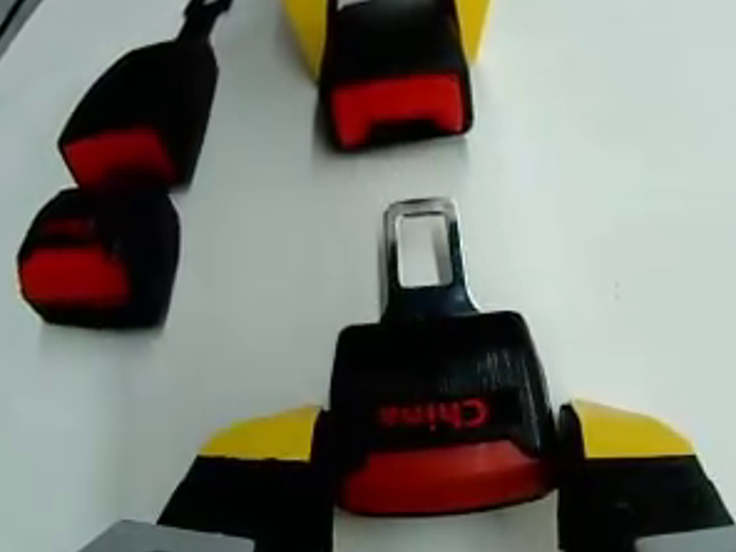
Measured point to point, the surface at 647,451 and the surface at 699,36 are 0.211 m apart.
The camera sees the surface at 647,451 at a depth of 0.083 m.
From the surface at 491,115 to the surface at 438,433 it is 0.123 m.
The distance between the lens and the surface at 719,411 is 0.117 m.
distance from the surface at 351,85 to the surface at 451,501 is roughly 0.124 m
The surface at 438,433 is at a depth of 0.107 m.
